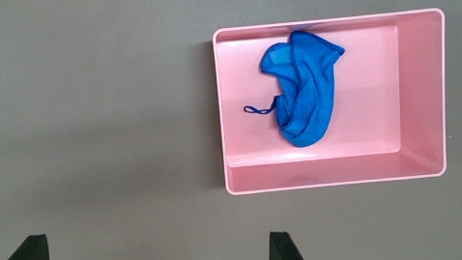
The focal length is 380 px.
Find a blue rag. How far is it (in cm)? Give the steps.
Location: (303, 63)
Opposite edges: (281, 131), (315, 36)
Span in the image = √((315 − 281)² + (131 − 36)²) = 101 px
Actual span ≈ 16.5 cm
Distance = focal length × actual span / span in the image = 380 × 16.5 / 101 = 62.1 cm
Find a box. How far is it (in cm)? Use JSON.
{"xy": [387, 130], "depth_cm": 63.6}
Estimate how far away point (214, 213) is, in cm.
66.0
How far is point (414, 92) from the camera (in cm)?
59.2
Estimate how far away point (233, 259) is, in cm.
67.1
